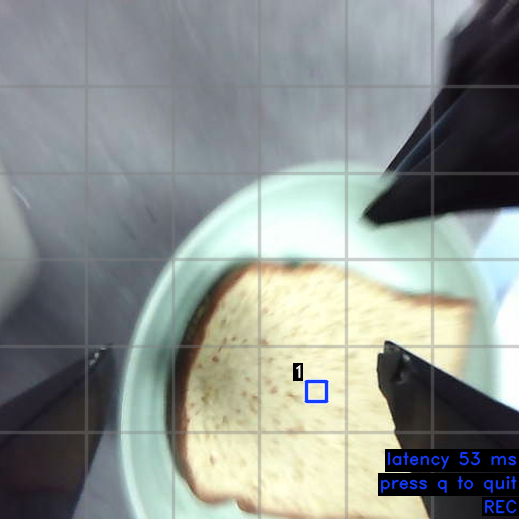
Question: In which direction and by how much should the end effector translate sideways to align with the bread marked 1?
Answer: right by 29 mm

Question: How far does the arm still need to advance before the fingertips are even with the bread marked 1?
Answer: 79 mm

